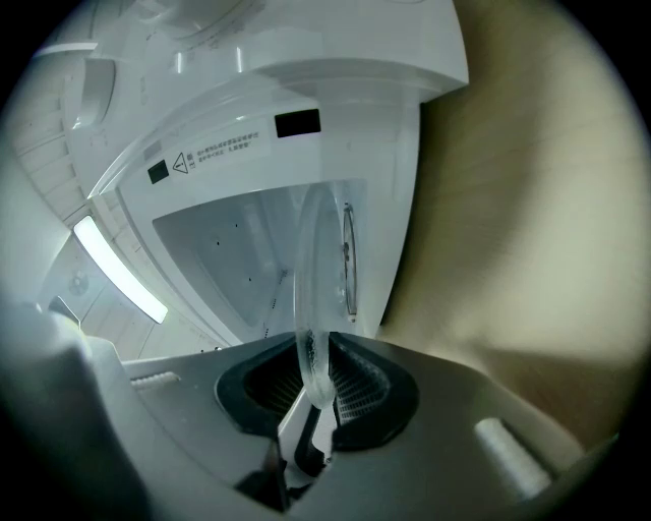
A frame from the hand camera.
What's the distance to point (x=200, y=343) from the camera position, in cm? A rough figure will do. Leave out the unit.

206

